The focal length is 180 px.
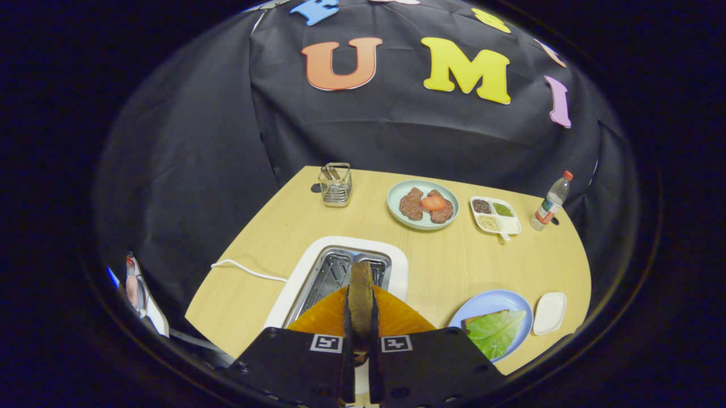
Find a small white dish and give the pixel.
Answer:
(549, 313)

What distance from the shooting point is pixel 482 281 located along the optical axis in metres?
0.298

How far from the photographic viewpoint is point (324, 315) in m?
0.090

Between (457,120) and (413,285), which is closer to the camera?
(413,285)

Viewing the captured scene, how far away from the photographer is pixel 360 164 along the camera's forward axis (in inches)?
30.31

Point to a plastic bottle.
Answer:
[550,203]

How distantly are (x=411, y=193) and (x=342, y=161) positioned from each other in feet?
1.264

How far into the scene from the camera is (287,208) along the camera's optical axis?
51.6 cm

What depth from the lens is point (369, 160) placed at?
0.749 metres

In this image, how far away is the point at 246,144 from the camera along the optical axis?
64.0 cm

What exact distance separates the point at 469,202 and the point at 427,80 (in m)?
0.532

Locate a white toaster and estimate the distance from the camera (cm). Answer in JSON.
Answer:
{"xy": [397, 258], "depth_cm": 18.6}

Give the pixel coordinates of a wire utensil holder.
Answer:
(335, 184)

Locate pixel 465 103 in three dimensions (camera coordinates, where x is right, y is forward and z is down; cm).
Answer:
(37.2, 50.6, -45.6)

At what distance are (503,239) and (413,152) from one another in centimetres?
50.3

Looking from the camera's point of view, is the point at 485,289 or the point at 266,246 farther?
the point at 266,246

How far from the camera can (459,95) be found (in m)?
0.492

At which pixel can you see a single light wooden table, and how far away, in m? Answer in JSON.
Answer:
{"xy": [454, 260], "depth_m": 0.352}

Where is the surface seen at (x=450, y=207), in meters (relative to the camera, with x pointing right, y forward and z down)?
(0.227, 0.473, 0.000)

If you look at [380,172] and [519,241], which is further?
[380,172]

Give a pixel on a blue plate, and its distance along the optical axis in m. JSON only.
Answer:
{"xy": [493, 303], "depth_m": 0.240}

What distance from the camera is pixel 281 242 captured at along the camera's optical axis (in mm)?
400

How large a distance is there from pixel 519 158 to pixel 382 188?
2.134 ft
